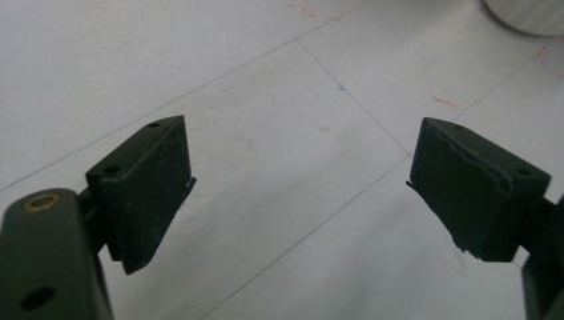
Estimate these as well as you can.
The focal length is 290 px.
depth of the spot at pixel (133, 98)
[1] 143 mm
[2] 34 mm
[3] 70 mm
[4] 291 mm
1
Please estimate how far the spot at pixel (519, 84) lies from the spot at pixel (451, 40).
[1] 45 mm
[2] 96 mm
1
How far from the camera would you say the spot at pixel (272, 219) is?
[1] 21 mm
[2] 68 mm
[3] 38 mm
[4] 122 mm
4
Estimate the depth separation of the spot at pixel (451, 40) relative to the spot at pixel (202, 98).
[1] 14 mm
[2] 30 mm
[3] 7 mm
[4] 3 mm
2
dist the spot at pixel (202, 98) to the spot at pixel (272, 219)?
[1] 71 mm
[2] 196 mm
[3] 118 mm
1
How far does the camera sit from the spot at pixel (77, 28)?
[1] 160 mm
[2] 337 mm
[3] 709 mm
[4] 1494 mm
1
What's the camera depth reading for the spot at pixel (519, 84)?
[1] 84 mm
[2] 164 mm
[3] 43 mm
2
